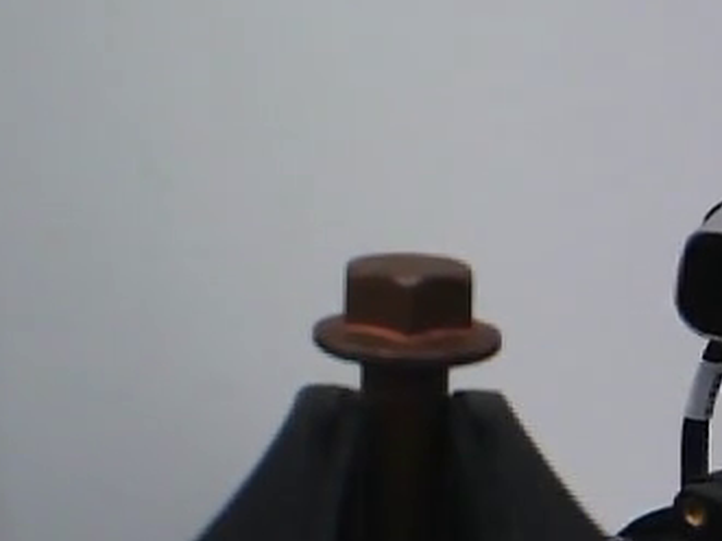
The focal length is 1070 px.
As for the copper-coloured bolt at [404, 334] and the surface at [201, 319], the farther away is the surface at [201, 319].
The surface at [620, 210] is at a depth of 72.1 centimetres.
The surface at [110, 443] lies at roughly 103.1 centimetres from the camera.
